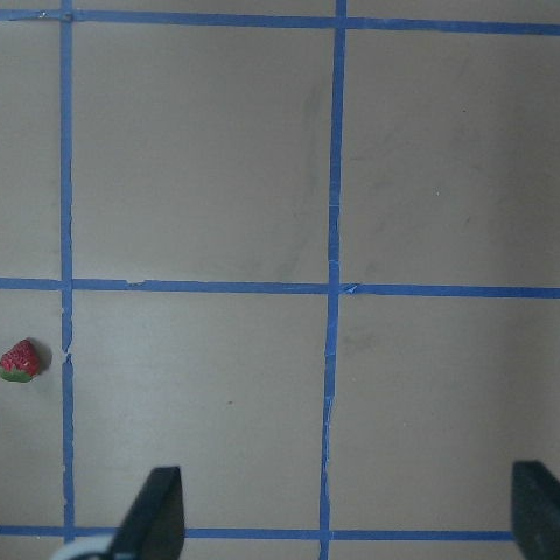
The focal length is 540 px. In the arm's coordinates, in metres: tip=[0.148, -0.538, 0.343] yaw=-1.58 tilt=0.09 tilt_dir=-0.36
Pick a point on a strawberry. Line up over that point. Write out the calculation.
Strawberry: at (19, 362)
Spot straight below the gripper: (309, 335)
Gap right in the picture ≈ -0.254 m
Gap up in the picture ≈ -0.013 m
Picture right, in the arm's axes = (cos(yaw), sin(yaw)) = (cos(-1.58), sin(-1.58)) = (-0.009, -1.000)
Picture up, in the arm's axes = (-sin(yaw), cos(yaw)) = (1.000, -0.009)
Move = gap right × picture right + gap up × picture up = -0.254 × (-0.009, -1.000) + (-0.013) × (1.000, -0.009) = (-0.011, 0.254) m
Goal = tip + move = (0.148, -0.538) + (-0.011, 0.254) = (0.137, -0.284) m
Length of the move = √((-0.011)² + 0.254²) = 0.254 m
Lined up to begin with (within 0.02 m)? 0.254 ≥ 0.02, so no
